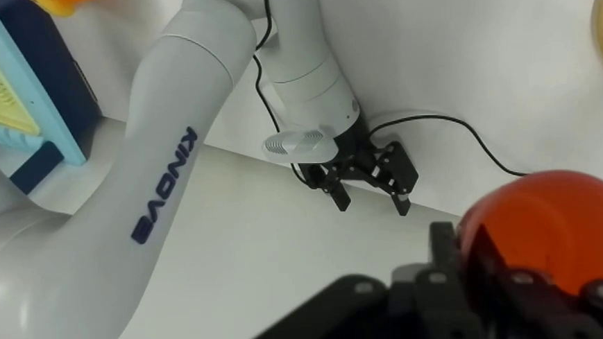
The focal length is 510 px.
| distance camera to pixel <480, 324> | 9.7cm |
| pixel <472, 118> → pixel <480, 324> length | 45.1cm |
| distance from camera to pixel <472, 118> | 51.6cm |
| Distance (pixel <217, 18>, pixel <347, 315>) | 34.9cm |
